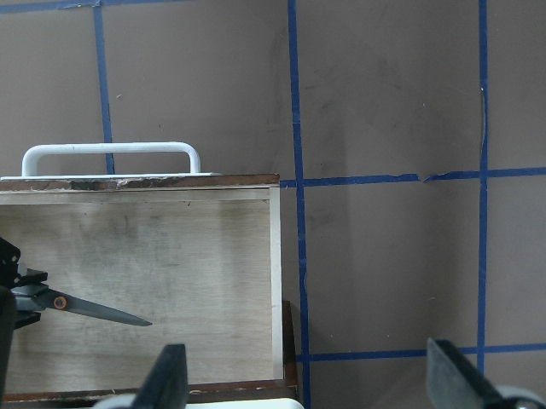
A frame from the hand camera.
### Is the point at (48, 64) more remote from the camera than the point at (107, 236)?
yes

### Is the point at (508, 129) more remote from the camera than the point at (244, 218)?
yes

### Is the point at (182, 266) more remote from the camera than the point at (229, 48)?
no

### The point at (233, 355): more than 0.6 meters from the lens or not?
no

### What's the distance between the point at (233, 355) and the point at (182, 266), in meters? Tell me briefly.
The distance is about 0.11 meters.

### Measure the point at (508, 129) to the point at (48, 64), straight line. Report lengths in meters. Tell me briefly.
Approximately 0.58 meters.

